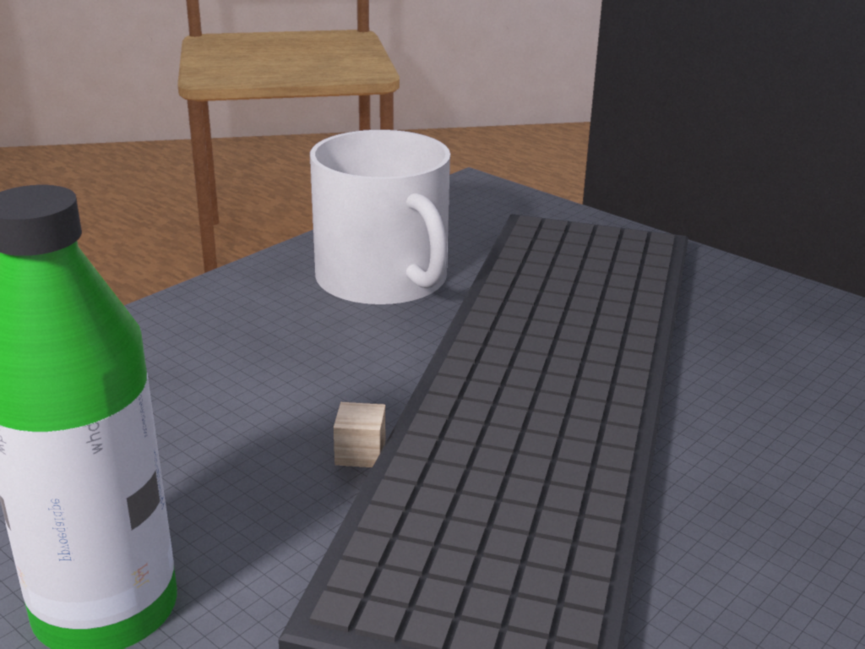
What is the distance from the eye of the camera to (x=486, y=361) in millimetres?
580

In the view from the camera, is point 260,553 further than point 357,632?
Yes

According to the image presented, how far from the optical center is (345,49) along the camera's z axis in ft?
7.41

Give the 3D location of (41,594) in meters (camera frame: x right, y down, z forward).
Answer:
(-0.150, 0.104, 0.399)

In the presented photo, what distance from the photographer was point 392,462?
1.631 feet

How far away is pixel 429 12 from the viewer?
303.8cm

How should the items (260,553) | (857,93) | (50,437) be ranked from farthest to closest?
(857,93) → (260,553) → (50,437)

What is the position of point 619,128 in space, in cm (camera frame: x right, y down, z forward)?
(18.2, -19.1, 101.3)

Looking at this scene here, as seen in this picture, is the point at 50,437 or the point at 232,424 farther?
the point at 232,424

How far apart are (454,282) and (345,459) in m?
0.21

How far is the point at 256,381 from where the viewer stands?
0.59 meters

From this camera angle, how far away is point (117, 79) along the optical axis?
2973 millimetres

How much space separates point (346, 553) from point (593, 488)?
12.1 centimetres

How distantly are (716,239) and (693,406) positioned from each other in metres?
0.45

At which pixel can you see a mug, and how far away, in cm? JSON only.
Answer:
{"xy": [380, 215], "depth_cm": 64.1}

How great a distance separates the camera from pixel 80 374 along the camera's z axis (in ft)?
1.16

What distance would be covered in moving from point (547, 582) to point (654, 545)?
0.233 feet

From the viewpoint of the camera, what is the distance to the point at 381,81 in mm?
2065
